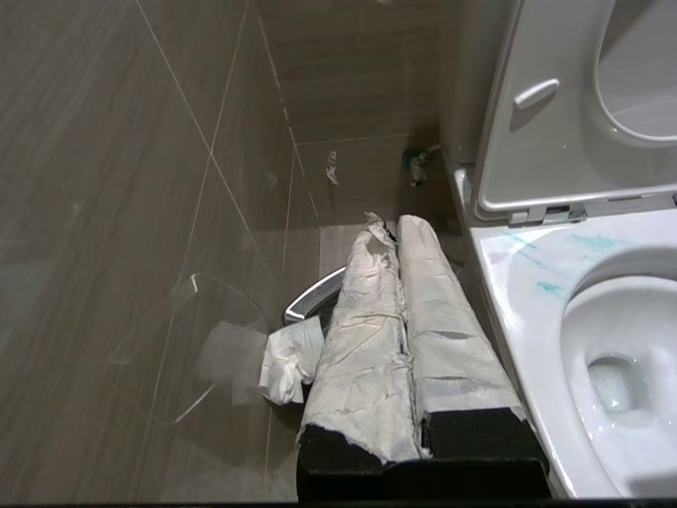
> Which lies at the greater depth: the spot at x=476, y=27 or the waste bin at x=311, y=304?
the waste bin at x=311, y=304
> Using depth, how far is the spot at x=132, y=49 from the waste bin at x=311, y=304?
17.6 in
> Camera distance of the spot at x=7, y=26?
8.9 in
